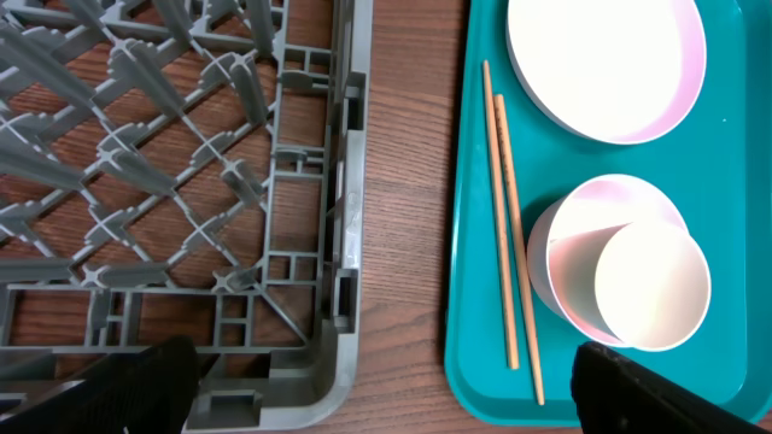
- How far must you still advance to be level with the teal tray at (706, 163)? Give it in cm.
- Roughly 27.0 cm.
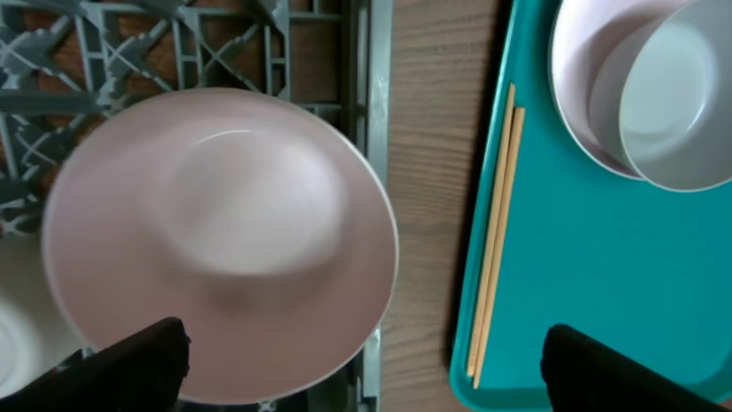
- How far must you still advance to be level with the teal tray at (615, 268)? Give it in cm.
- Roughly 19.0 cm.
